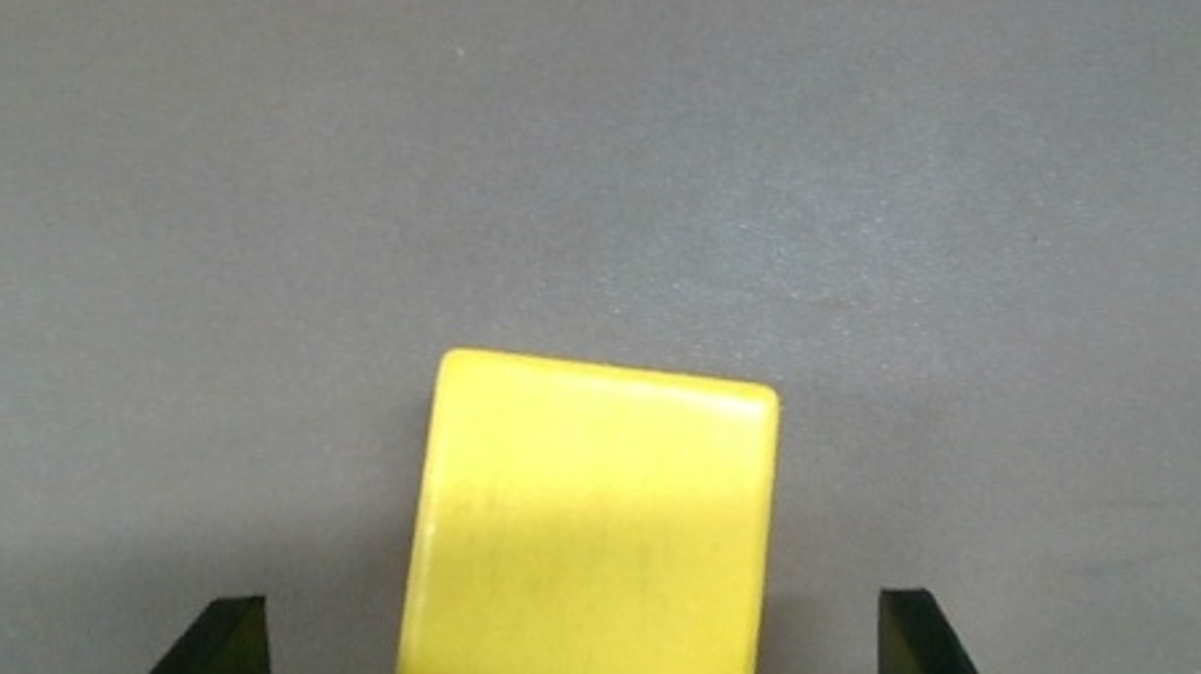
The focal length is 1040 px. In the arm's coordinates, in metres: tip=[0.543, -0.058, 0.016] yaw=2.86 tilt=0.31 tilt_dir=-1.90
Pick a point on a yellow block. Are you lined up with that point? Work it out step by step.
Yellow block: at (597, 498)
Going straight down, the gripper lands at: (575, 613)
Offset right in the picture ≈ 0.004 m
Offset up in the picture ≈ 0.019 m
Picture right, in the arm's axes = (cos(yaw), sin(yaw)) = (cos(2.86), sin(2.86)) = (-0.961, 0.278)
Picture up, in the arm's axes = (-sin(yaw), cos(yaw)) = (-0.278, -0.961)
Move = offset right × picture right + offset up × picture up = 0.004 × (-0.961, 0.278) + 0.019 × (-0.278, -0.961) = (-0.009, -0.017) m
New position = tip + move = (0.543, -0.058) + (-0.009, -0.017) = (0.534, -0.075) m
Distance to move = √((-0.009)² + (-0.017)²) = 0.019 m
Lined up (within 0.02 m)? 0.019 < 0.02, so yes
